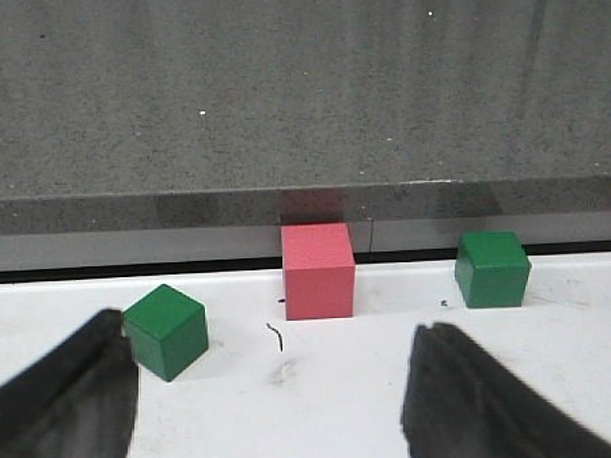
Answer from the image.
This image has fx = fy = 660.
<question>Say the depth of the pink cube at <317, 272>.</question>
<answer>552 millimeters</answer>
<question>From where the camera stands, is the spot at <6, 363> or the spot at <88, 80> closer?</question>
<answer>The spot at <6, 363></answer>
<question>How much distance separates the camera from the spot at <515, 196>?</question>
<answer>606 millimeters</answer>
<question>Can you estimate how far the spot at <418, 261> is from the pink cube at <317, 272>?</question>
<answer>139 millimeters</answer>
